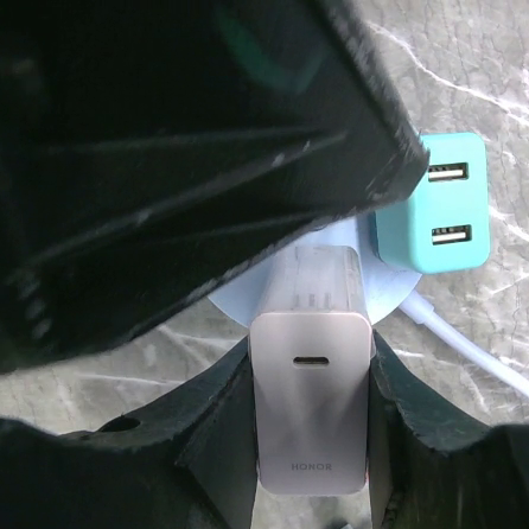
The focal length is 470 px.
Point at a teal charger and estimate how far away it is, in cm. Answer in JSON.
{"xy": [434, 231], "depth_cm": 13.6}
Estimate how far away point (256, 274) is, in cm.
16.8
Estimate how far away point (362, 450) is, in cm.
12.0
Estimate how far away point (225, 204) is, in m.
0.07
